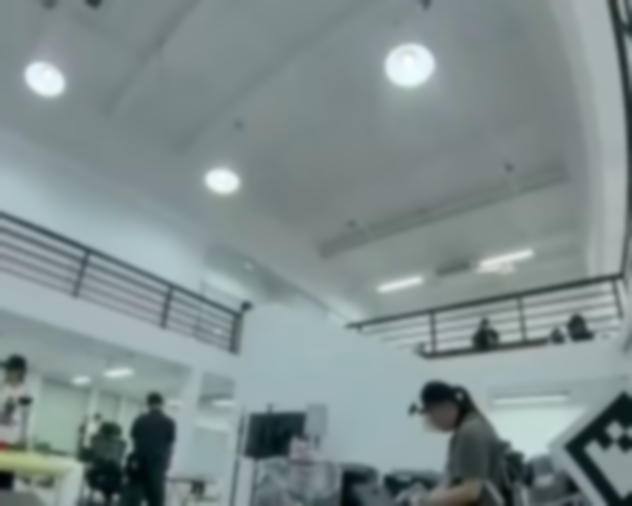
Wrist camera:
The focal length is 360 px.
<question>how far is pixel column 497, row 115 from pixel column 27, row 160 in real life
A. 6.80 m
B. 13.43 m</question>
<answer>A.</answer>
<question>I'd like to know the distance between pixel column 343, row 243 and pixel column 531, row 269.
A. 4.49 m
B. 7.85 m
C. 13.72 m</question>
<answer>A.</answer>
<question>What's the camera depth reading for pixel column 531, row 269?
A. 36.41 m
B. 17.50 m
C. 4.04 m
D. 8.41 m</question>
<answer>D.</answer>
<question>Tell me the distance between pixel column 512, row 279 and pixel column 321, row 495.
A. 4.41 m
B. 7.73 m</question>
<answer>B.</answer>
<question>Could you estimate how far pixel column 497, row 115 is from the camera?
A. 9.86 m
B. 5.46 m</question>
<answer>B.</answer>
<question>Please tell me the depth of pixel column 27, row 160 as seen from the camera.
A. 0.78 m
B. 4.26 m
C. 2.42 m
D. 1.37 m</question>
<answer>B.</answer>
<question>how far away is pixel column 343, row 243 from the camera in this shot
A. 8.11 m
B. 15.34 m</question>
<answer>A.</answer>
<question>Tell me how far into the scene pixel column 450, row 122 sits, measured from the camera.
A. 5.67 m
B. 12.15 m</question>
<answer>A.</answer>
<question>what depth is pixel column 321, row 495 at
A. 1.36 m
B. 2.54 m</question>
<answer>B.</answer>
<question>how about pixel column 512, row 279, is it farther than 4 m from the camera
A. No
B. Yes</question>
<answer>B.</answer>
